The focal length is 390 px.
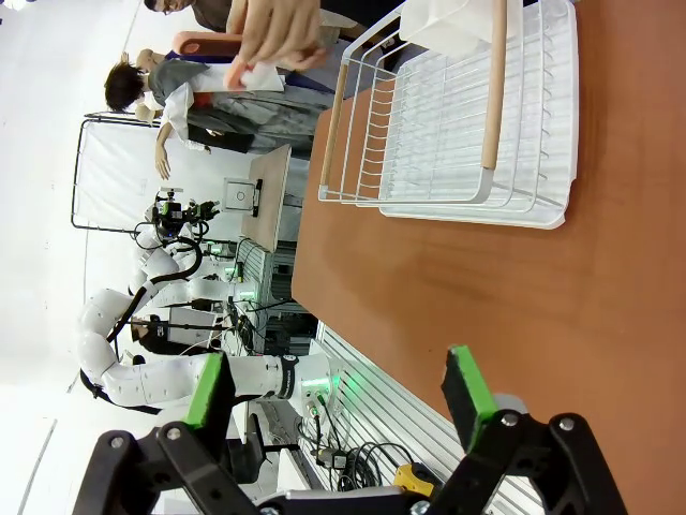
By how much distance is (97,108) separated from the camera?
114.57 inches

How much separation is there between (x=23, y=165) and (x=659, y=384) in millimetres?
4269

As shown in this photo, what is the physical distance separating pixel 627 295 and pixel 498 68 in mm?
259

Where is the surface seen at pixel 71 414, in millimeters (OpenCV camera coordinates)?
(-2517, 1388, 2770)

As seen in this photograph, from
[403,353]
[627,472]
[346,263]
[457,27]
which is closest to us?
[627,472]

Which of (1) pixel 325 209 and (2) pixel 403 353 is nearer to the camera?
(2) pixel 403 353

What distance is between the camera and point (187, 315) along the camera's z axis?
2.592m

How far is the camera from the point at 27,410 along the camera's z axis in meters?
2.613

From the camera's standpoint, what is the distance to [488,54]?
522 millimetres

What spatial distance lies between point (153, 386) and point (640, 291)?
1.009 m

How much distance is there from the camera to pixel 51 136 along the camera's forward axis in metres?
2.771

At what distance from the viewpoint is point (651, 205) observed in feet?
0.976

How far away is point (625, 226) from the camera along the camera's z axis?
32.6 centimetres

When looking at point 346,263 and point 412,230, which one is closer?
point 412,230

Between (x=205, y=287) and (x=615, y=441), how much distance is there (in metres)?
2.025

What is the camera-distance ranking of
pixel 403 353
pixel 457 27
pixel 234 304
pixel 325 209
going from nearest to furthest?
pixel 457 27 < pixel 403 353 < pixel 325 209 < pixel 234 304

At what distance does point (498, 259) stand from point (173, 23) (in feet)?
13.166

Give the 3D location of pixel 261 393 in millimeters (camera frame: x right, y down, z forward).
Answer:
(-231, 360, 1030)

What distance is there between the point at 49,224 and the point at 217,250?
171.1 centimetres

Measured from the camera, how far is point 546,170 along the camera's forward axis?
0.421 m

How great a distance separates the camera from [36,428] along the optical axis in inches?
96.88

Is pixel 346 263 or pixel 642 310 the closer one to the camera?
pixel 642 310

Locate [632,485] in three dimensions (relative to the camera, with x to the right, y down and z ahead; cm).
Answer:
(29.3, 22.3, 26.5)
